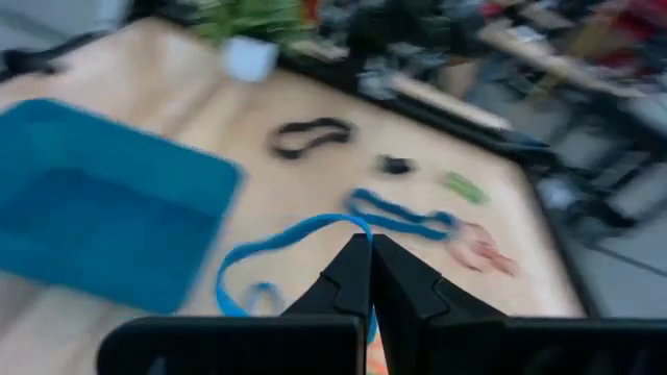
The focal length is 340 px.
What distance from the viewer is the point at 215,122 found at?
43.0 cm

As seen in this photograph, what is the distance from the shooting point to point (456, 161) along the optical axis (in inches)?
22.50

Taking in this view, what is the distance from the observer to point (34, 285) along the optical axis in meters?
0.24

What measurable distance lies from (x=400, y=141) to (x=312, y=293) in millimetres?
513

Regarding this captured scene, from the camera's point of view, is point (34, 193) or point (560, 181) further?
point (560, 181)

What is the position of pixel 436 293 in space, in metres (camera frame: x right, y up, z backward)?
(0.020, -0.020, -0.067)

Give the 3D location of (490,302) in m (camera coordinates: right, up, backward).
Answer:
(0.173, -0.126, -0.375)

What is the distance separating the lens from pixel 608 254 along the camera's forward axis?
2.05 meters

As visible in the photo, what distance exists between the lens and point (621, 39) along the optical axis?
6.546ft

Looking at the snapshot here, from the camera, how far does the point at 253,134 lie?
1.443ft

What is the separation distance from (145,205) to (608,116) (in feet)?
6.22

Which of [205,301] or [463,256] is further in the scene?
[463,256]

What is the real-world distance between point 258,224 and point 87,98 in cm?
25.2

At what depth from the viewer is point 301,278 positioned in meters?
0.32

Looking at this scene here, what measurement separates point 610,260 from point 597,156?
2.309 feet

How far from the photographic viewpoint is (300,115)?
0.51 metres

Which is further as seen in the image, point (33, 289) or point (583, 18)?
point (583, 18)
